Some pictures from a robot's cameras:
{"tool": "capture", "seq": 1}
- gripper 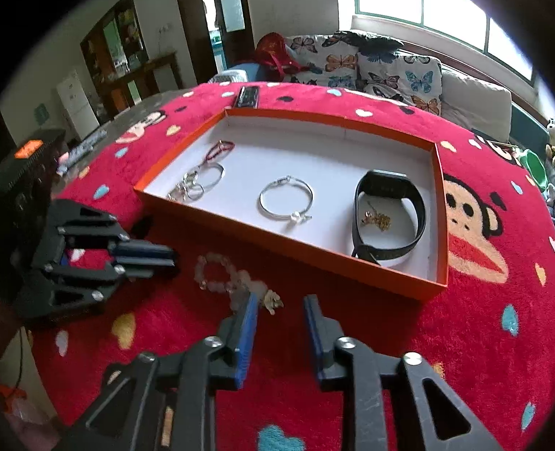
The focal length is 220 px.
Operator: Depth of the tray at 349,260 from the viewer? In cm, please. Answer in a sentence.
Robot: Looking through the camera, the tray at 349,260 is about 13 cm away.
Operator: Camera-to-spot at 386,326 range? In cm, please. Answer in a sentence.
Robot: The distance from the camera to the spot at 386,326 is 13 cm.
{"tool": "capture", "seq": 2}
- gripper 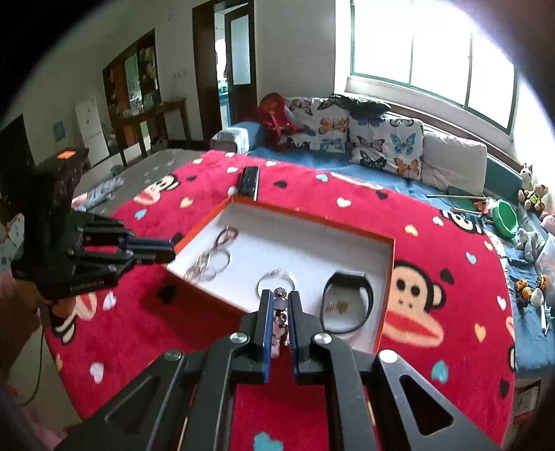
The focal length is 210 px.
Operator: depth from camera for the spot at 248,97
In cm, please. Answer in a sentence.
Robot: Along the camera's viewing axis, the spot at 248,97 is 221 cm out.
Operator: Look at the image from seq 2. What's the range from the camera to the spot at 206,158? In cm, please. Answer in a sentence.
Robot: The camera sees the spot at 206,158 at a depth of 60 cm.
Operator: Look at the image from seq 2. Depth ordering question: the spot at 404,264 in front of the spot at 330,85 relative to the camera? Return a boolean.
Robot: True
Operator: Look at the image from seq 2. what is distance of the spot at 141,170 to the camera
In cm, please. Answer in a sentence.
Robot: The camera sees the spot at 141,170 at a depth of 62 cm.
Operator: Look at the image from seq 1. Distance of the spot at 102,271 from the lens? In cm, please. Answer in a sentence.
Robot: Seen from the camera, the spot at 102,271 lies at a depth of 12 cm.
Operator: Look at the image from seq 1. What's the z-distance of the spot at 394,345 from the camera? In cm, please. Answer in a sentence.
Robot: The spot at 394,345 appears at a camera distance of 12 cm.
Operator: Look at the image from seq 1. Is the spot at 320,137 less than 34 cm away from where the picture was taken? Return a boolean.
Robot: True
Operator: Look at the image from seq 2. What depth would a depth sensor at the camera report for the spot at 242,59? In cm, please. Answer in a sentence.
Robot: The depth of the spot at 242,59 is 193 cm.
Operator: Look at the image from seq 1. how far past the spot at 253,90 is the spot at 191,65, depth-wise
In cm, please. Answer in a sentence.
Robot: Along the optical axis, the spot at 191,65 is offset behind the spot at 253,90 by 157 cm.
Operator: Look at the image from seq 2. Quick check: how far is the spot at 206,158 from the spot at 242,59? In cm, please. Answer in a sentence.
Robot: Between the spot at 206,158 and the spot at 242,59, the distance is 242 cm.
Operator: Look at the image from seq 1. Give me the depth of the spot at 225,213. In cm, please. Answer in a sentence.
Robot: Looking through the camera, the spot at 225,213 is about 20 cm away.
